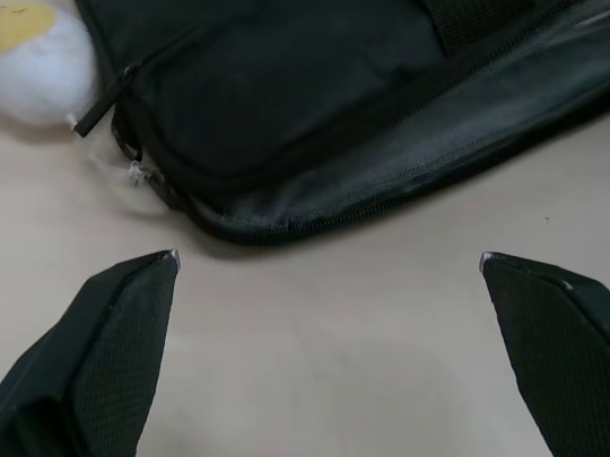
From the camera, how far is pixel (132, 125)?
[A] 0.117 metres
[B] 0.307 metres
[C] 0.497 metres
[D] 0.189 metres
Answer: [D]
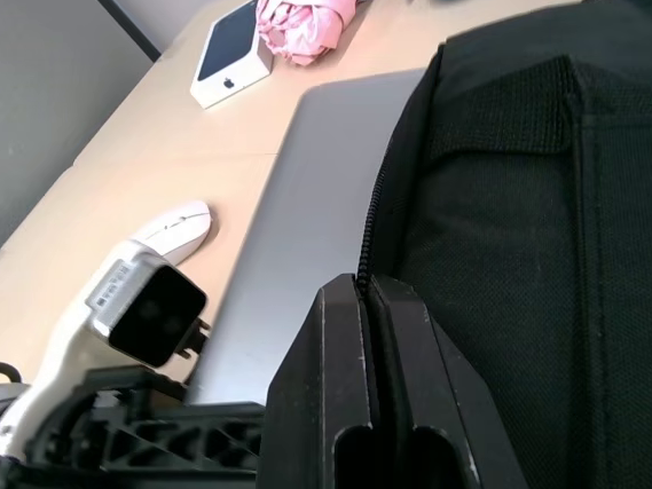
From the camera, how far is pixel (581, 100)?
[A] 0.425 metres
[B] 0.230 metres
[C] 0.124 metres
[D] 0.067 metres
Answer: [C]
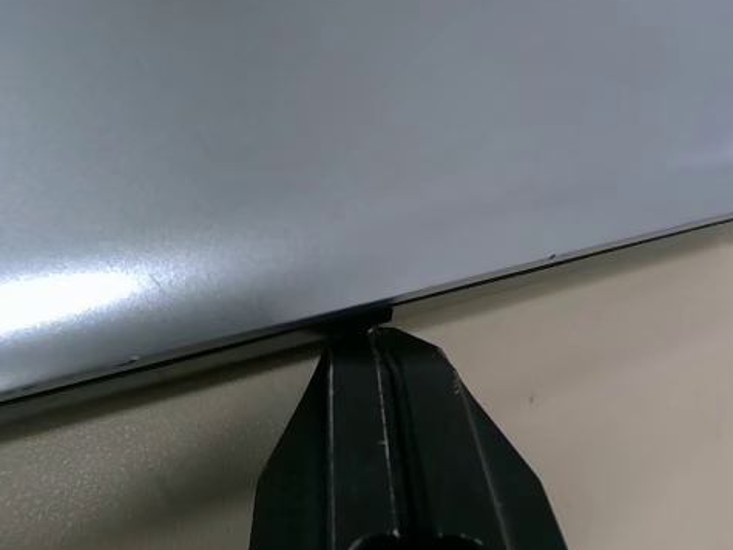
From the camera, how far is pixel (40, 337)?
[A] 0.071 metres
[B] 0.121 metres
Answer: [A]
